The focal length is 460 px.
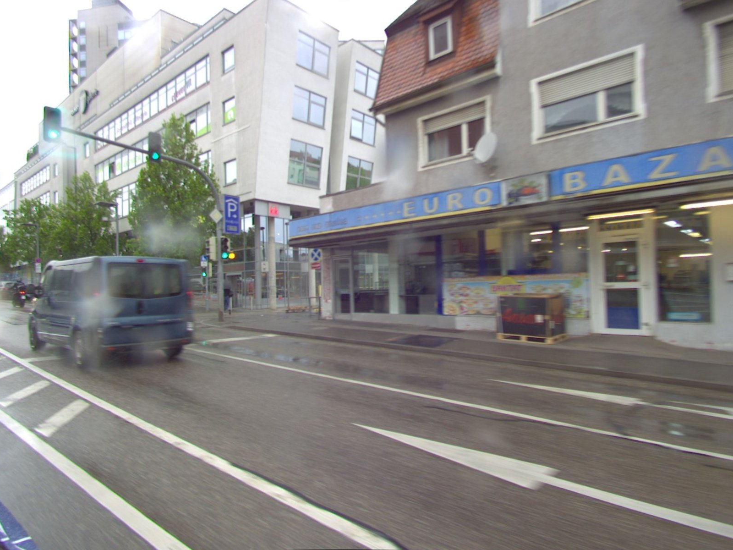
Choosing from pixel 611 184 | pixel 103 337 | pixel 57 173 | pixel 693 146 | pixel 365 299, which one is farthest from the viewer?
pixel 57 173

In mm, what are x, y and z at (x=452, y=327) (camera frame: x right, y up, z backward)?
(2312, -1392, -12509)

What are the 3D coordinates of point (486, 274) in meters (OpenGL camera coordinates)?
(3.59, 0.02, -13.91)

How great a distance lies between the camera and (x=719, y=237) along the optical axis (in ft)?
28.7

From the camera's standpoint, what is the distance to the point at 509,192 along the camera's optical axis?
9.98 meters

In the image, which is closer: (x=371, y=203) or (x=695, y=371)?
(x=695, y=371)

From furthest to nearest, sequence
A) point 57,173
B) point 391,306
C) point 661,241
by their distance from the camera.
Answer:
point 57,173, point 391,306, point 661,241

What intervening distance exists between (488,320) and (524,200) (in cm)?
338

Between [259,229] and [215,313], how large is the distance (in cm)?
2510

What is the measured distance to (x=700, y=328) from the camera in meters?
8.94

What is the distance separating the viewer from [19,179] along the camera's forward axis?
6963 centimetres

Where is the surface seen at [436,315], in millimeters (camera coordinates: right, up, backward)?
(1974, -1097, -12992)

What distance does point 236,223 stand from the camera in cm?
1784

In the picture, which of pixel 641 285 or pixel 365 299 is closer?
pixel 641 285

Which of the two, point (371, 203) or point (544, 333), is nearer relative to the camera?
point (544, 333)

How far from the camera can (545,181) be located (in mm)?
9459

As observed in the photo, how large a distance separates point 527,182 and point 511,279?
2.72 metres

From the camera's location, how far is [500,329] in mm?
10480

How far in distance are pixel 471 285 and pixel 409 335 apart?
220cm

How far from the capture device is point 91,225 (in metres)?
39.1

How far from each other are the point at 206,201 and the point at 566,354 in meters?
24.3

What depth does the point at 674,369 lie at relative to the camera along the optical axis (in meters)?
9.20

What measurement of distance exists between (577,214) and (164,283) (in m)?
8.62
